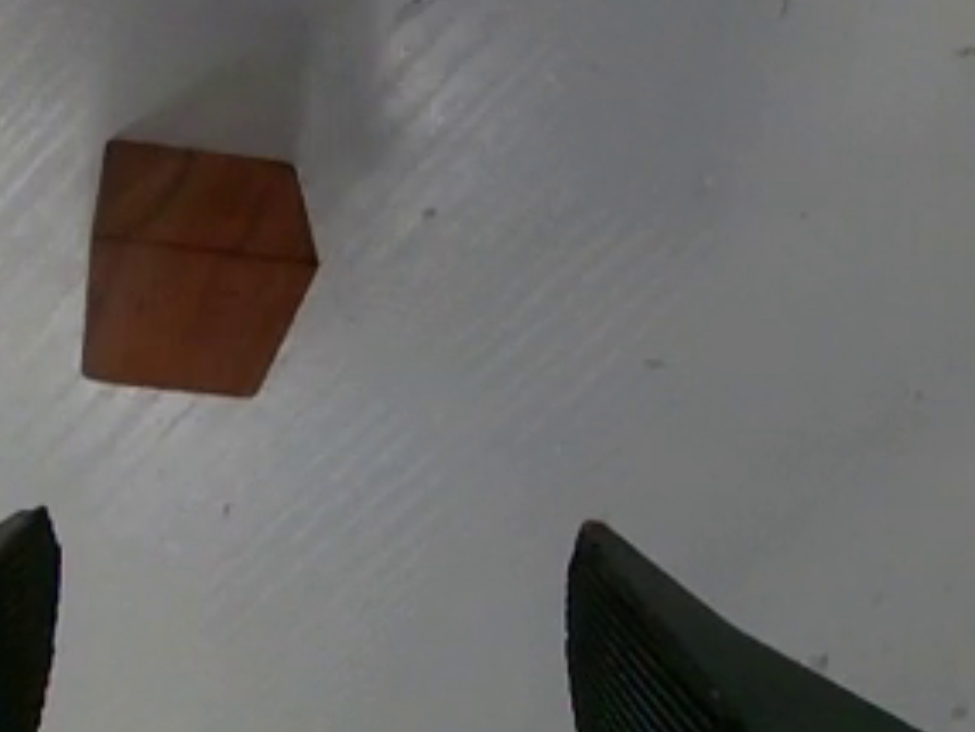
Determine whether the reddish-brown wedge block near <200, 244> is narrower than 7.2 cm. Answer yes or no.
Yes
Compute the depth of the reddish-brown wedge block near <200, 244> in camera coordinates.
Around 17.7 cm
